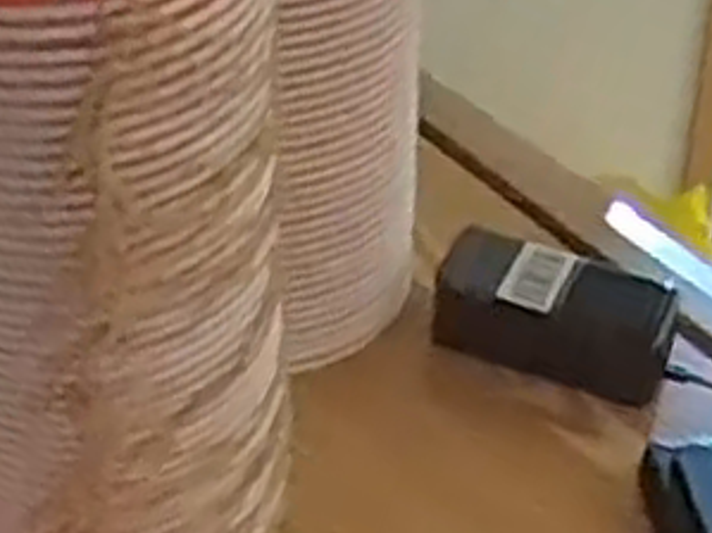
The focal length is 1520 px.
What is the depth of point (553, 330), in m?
0.813
